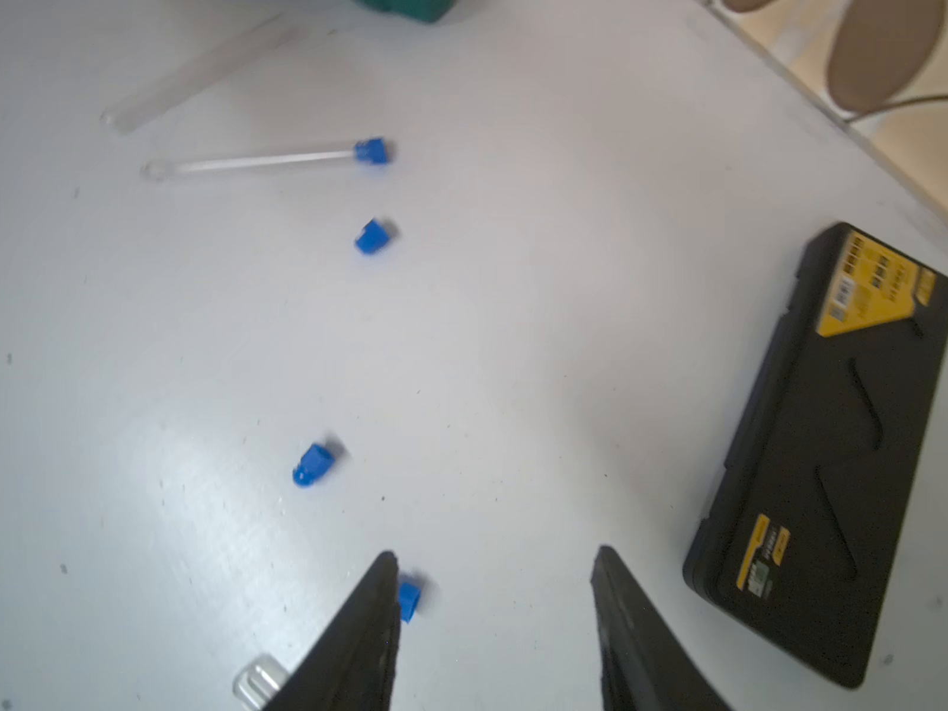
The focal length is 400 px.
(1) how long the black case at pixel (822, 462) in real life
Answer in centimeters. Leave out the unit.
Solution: 25.6
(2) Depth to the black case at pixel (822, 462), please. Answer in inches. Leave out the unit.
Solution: 9.3
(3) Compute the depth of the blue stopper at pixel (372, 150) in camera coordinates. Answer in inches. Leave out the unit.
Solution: 11.4
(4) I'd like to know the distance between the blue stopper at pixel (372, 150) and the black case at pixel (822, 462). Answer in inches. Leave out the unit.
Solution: 13.8
